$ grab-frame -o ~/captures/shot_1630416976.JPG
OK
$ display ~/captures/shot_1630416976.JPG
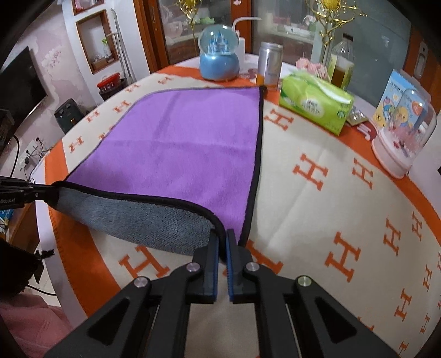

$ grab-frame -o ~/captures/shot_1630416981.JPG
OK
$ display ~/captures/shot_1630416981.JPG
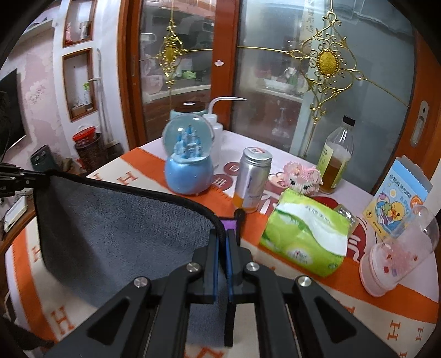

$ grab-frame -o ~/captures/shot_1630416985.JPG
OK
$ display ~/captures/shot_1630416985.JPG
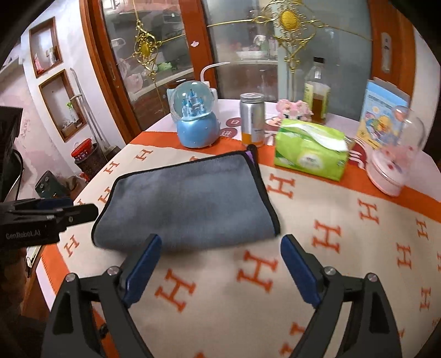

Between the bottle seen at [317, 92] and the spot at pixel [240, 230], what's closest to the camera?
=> The spot at pixel [240, 230]
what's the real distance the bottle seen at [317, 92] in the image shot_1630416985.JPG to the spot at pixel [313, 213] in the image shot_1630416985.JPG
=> 33.1cm
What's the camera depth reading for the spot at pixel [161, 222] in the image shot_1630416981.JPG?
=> 12.9cm
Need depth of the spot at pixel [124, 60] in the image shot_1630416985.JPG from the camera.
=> 67.3cm
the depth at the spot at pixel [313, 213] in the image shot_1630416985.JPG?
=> 23.0cm
